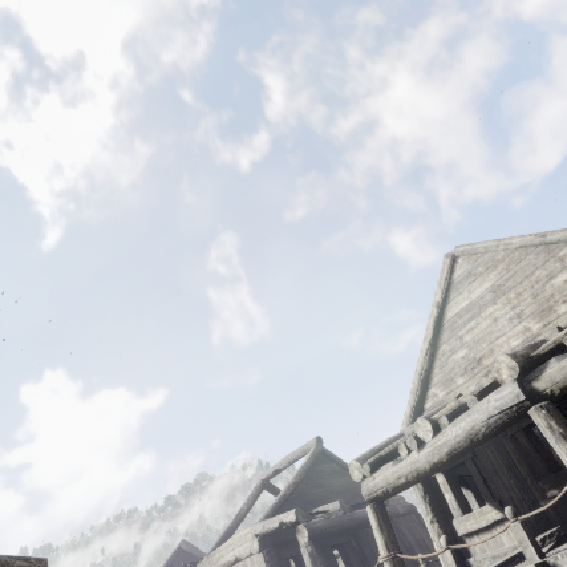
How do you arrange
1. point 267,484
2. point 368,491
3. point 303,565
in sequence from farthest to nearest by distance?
point 267,484 > point 303,565 > point 368,491

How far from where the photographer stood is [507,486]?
10440mm

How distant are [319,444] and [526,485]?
11.5 metres

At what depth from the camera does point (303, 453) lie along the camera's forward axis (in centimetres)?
2125

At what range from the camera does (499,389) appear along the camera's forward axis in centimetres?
856

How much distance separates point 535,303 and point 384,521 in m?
5.90

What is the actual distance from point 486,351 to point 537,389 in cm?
330

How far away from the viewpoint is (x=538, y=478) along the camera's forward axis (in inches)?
392

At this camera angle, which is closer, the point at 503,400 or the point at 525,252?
the point at 503,400

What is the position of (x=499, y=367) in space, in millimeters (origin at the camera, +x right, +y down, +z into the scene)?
(3802, 1418, 8427)

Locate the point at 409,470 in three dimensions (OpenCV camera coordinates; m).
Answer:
(2.51, 3.80, 9.77)

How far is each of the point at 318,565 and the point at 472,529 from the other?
18.0ft

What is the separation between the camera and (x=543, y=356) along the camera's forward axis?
9325 millimetres

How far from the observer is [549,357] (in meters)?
9.64

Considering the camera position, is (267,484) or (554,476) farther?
(267,484)

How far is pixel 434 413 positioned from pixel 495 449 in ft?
6.39

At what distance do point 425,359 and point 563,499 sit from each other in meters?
3.94

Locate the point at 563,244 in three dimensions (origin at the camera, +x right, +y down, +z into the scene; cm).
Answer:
(604, -95, 1012)

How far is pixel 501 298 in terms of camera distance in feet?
36.4

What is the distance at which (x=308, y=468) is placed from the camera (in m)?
19.5

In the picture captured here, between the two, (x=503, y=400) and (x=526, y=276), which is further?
(x=526, y=276)

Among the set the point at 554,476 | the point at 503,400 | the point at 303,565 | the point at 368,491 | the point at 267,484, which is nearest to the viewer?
the point at 503,400

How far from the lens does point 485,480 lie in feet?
35.6
